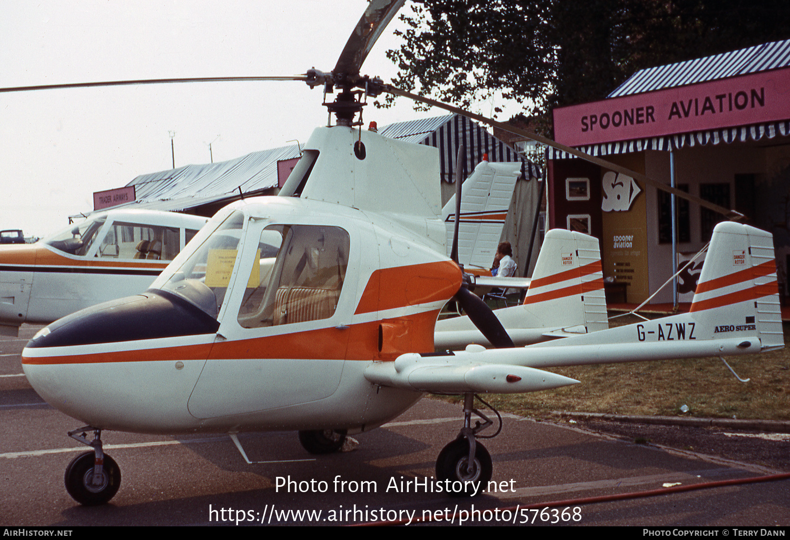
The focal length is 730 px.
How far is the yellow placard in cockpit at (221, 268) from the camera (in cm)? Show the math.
Edge pixels: (221, 249), (221, 287)
True span ≈ 25.6 cm
Span in the image = 287 − 249 = 38 px
Distance = focal length × true span ÷ span in the image = 730 × 25.6 ÷ 38 = 491.8 cm
